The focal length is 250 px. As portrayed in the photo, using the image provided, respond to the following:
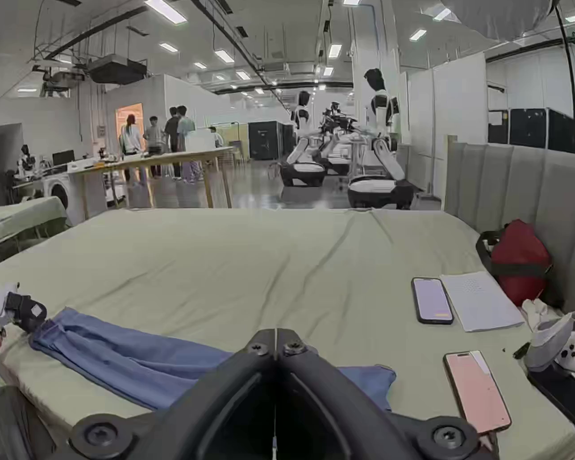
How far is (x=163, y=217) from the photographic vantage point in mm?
1201

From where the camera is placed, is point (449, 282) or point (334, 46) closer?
point (449, 282)

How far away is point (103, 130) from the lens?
6225mm

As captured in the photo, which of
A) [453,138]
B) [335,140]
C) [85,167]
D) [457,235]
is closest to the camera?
[457,235]

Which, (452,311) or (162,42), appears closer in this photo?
(452,311)

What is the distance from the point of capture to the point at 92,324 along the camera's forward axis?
40.9 centimetres

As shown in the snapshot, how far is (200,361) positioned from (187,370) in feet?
0.089

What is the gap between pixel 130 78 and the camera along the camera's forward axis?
5517 mm

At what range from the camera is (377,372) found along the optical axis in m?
0.329

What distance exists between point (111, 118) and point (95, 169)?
20.750 feet

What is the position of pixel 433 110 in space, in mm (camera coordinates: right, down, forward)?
(1954, -1562, 2762)

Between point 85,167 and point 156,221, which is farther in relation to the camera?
point 85,167

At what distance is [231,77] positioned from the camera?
24.603ft

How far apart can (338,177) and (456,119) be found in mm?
2635

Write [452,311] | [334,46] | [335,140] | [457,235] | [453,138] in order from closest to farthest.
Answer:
[452,311] < [457,235] < [453,138] < [335,140] < [334,46]

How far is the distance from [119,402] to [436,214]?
126.8 cm

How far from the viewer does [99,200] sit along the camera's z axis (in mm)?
2570

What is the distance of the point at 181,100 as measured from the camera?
22.036ft

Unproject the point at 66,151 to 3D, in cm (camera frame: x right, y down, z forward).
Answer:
(-633.5, -224.7, 517.6)

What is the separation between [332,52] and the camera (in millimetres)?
6026

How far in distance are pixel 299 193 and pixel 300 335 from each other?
3.329 m

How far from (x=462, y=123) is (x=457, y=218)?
82.70 inches

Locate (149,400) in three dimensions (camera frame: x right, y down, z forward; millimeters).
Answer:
(-198, 251, 279)
